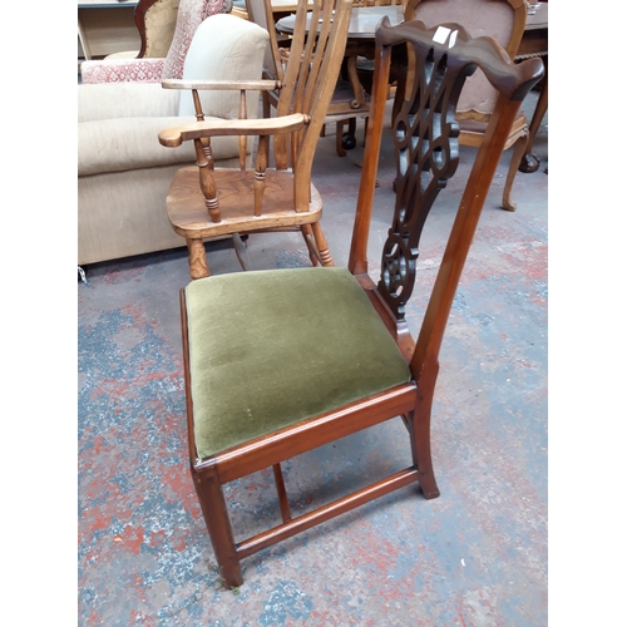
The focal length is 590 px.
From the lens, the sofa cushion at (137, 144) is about 178.6 cm away.
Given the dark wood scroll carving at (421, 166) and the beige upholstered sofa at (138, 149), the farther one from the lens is the beige upholstered sofa.
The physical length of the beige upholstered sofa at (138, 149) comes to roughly 93.7 cm.
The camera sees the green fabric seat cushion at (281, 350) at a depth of 104.9 cm.
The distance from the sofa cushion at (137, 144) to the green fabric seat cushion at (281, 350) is 104.7 cm.
